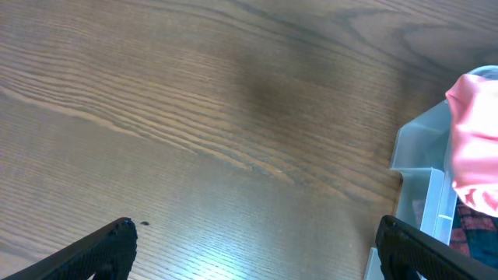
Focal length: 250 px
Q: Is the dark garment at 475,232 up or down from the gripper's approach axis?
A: Go down.
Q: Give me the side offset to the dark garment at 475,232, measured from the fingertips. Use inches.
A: Around 8.8 in to the right.
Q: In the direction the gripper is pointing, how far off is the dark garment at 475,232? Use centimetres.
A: 11.2 cm from the fingertips.
